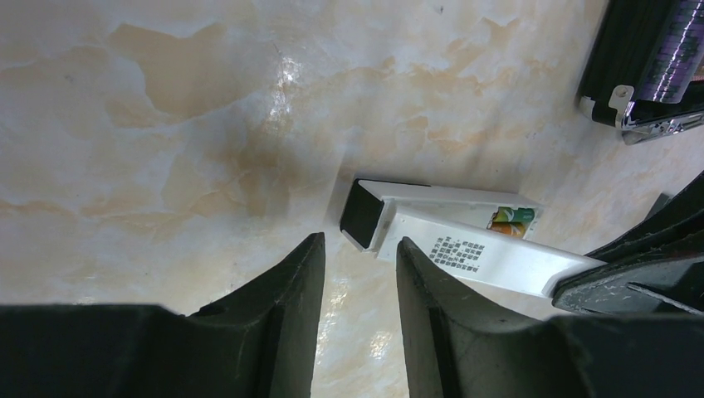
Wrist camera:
[request] What is the Euclidean distance between point (281, 77) and point (504, 237) in cm? A rough figure will do. Don't use digits.
[reply] twelve centimetres
[request] I need to know which is nearer the camera, point (281, 77) or point (533, 134).
[reply] point (281, 77)
[request] which is nearer, point (406, 118) or point (11, 226)
[reply] point (11, 226)
[request] Looking at this photo, what's the depth of point (304, 220) in cm? A rough figure will do. Don't use digits.
[reply] seventeen centimetres
[request] Please tell me the depth of point (504, 237) as seen from the camera. I need it in cm. A rough figure will do. Don't use digits.
[reply] seventeen centimetres
